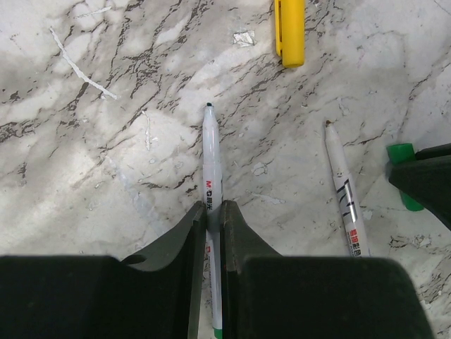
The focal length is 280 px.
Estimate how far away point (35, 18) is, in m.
0.13
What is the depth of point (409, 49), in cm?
15.4
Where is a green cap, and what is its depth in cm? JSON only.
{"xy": [402, 153], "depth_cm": 15.4}
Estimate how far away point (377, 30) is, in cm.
15.0
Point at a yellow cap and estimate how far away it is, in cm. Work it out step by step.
Position in the image: (290, 26)
Edge pixels: (275, 33), (304, 33)
Size in pixels = 304 − 275 = 29 px
Real size ≈ 1.4 cm
Distance = focal length × real size / size in pixels = 280 × 1.4 / 29 = 13.5 cm
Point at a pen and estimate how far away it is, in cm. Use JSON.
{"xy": [348, 201], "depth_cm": 15.3}
